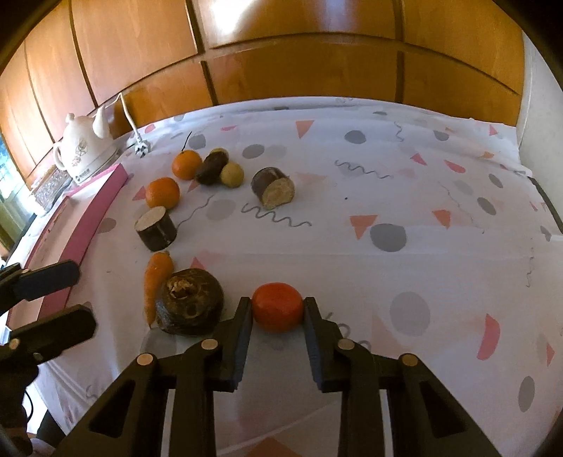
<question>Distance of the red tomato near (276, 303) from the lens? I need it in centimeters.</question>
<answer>10.8 centimeters</answer>
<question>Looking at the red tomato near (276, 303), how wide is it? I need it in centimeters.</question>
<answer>2.7 centimeters</answer>
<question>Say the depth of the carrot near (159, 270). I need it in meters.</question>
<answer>0.144 meters</answer>
